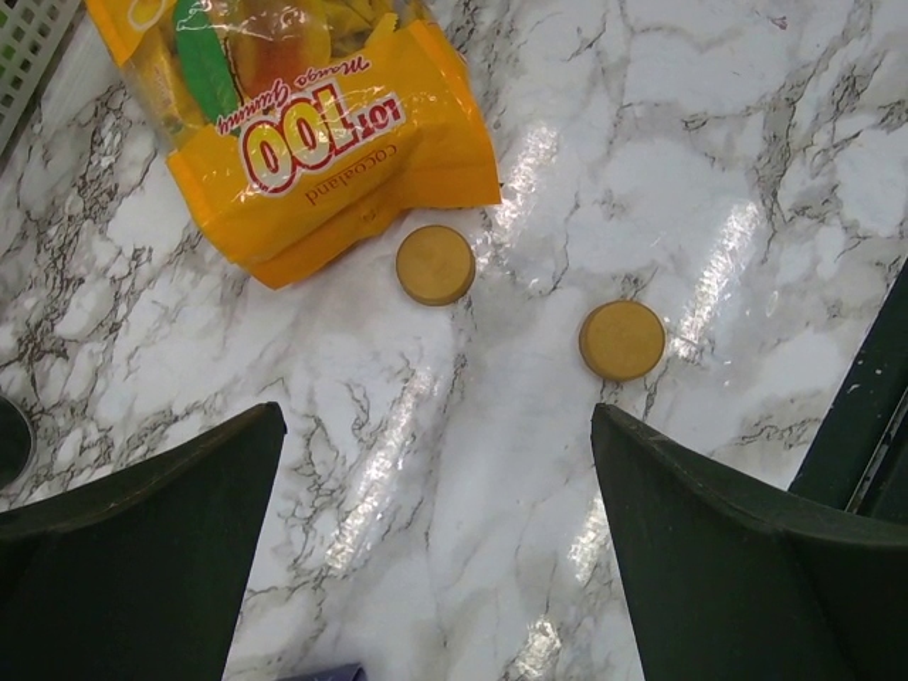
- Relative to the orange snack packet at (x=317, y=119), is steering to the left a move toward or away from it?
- Toward
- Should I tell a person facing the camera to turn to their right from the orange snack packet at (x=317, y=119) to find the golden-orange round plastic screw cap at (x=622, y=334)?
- No
